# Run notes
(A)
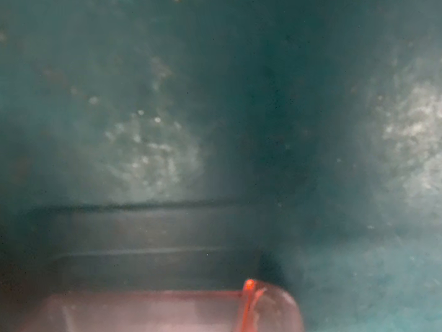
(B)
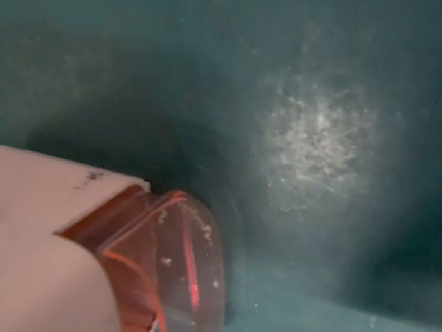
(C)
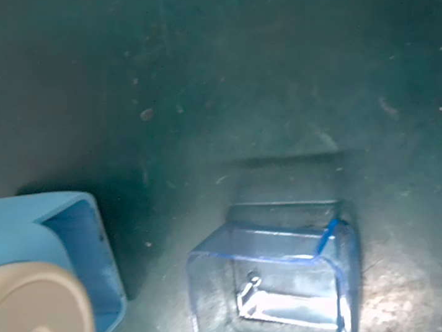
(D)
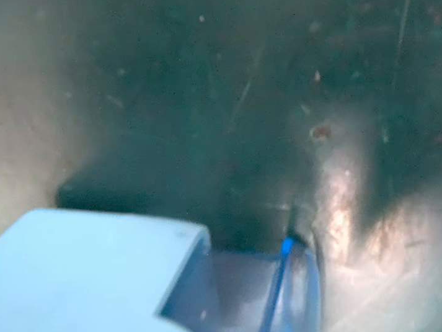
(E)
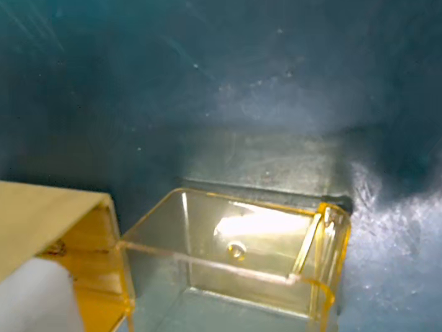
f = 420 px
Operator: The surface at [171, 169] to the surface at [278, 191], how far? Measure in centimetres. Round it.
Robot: 5 cm
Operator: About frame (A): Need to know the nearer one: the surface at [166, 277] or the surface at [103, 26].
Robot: The surface at [103, 26]
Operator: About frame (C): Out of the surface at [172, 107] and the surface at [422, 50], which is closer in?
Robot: The surface at [422, 50]
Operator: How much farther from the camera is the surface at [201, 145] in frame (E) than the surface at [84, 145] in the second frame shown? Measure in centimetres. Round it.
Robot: 7 cm
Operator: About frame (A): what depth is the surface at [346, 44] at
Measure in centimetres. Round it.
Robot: 7 cm
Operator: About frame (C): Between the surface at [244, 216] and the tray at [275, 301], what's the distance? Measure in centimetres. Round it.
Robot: 4 cm
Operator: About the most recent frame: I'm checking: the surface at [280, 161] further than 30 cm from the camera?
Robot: No
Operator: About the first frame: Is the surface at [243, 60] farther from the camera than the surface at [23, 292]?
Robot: No
